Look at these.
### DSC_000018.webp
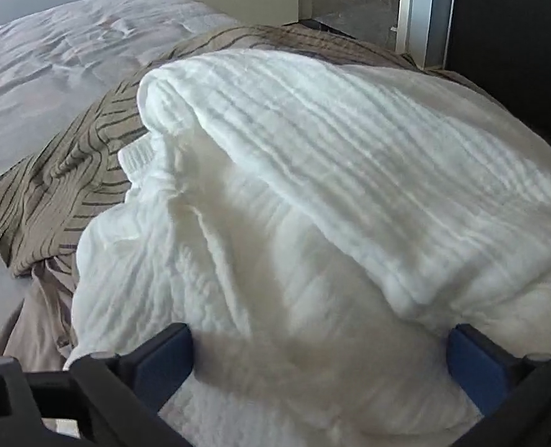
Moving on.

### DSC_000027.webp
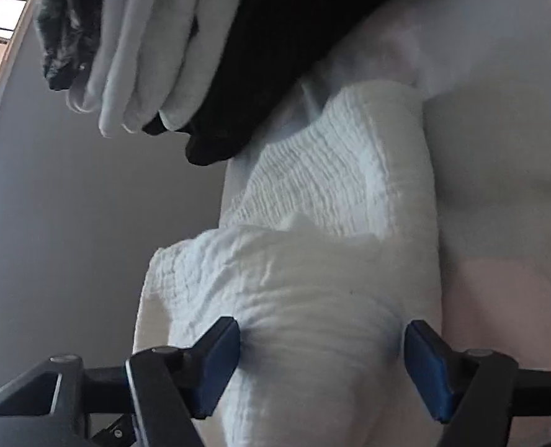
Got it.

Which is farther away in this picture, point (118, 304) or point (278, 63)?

point (118, 304)

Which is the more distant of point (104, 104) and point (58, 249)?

point (58, 249)

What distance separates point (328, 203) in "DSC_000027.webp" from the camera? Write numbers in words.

nine inches

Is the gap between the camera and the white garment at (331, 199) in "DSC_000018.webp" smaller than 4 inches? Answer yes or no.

no

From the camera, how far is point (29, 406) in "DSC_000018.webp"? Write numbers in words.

three inches

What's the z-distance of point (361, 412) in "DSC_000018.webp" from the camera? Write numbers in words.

five inches

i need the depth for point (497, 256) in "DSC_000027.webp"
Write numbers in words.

seven inches

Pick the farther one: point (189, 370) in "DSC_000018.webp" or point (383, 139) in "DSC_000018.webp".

point (383, 139) in "DSC_000018.webp"

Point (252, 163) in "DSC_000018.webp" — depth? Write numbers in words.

six inches

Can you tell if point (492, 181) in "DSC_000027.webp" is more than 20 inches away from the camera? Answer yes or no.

no

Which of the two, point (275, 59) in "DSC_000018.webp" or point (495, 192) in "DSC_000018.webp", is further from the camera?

point (275, 59) in "DSC_000018.webp"

